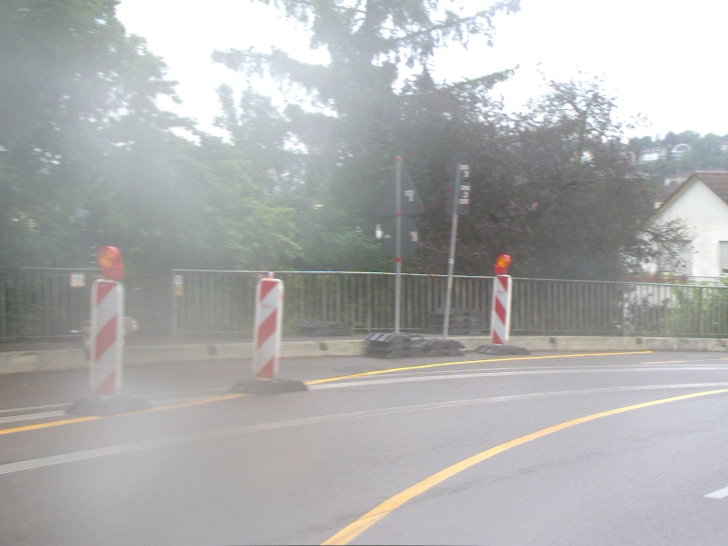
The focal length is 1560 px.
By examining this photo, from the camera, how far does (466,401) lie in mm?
16178

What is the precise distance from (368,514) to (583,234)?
62.1ft

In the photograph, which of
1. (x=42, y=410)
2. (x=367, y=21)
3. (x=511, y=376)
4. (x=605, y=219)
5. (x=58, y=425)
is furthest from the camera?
(x=367, y=21)

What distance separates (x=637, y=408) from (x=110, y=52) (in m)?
8.23

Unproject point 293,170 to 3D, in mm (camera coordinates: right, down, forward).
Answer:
(-1609, -2329, 35702)

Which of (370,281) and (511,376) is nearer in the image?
(511,376)

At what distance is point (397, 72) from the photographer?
3606 cm

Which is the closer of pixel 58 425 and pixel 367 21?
pixel 58 425

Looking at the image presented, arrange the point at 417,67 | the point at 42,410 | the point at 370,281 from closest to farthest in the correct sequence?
1. the point at 42,410
2. the point at 370,281
3. the point at 417,67

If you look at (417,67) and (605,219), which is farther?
(417,67)

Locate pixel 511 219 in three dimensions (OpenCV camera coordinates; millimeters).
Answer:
(2575, -933, 27279)

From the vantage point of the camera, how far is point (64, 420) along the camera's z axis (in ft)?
44.1

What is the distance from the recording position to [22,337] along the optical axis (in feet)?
66.8

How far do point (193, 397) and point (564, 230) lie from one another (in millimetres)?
13683

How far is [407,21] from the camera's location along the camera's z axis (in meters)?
34.1

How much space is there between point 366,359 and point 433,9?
13.5 meters

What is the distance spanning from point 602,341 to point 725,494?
46.7 feet

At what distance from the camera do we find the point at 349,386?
56.7 ft

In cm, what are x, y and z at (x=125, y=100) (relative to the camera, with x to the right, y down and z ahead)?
(-373, -269, 2441)

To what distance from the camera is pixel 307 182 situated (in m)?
36.0

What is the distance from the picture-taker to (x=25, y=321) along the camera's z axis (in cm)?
2034

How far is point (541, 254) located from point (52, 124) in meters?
12.1

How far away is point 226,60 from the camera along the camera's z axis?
36.5 m
